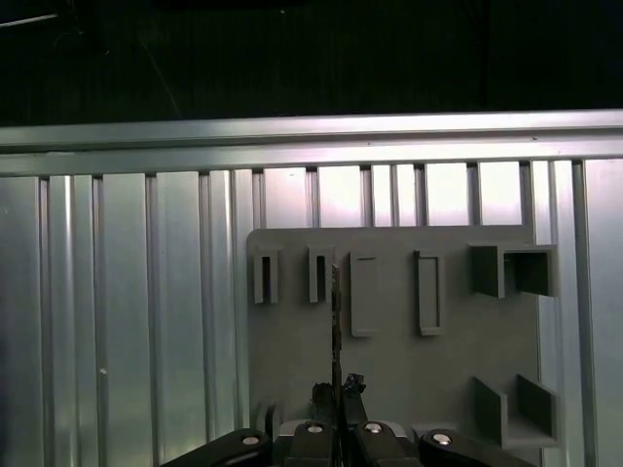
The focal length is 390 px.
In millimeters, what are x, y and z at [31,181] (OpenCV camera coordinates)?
(-205, -42, 280)

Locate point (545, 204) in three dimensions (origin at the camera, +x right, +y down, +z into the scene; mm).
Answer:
(175, -25, 284)

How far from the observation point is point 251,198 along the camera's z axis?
283 mm

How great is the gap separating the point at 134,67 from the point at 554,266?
1.181m

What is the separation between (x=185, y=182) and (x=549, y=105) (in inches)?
47.21

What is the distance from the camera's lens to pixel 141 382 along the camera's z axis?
27.9 cm

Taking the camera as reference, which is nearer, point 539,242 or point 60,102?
point 539,242

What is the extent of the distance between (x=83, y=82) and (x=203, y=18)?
0.388 metres

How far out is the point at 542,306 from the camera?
281 millimetres

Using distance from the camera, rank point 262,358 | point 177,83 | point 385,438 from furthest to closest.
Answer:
point 177,83 > point 262,358 > point 385,438

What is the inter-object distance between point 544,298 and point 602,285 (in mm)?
44

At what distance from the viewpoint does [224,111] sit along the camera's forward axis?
42.77 inches

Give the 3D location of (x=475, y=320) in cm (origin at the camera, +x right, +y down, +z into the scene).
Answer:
(11.9, 5.9, 27.6)

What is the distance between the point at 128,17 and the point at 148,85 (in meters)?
0.204

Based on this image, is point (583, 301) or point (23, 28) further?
point (23, 28)

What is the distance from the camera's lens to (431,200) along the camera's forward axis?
28.3 cm

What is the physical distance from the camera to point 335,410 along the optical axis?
0.150 metres

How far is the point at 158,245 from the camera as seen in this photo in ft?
0.922

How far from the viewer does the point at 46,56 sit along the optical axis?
108.7cm

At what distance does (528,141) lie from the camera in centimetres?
28.5

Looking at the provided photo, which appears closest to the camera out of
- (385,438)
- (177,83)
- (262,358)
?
(385,438)
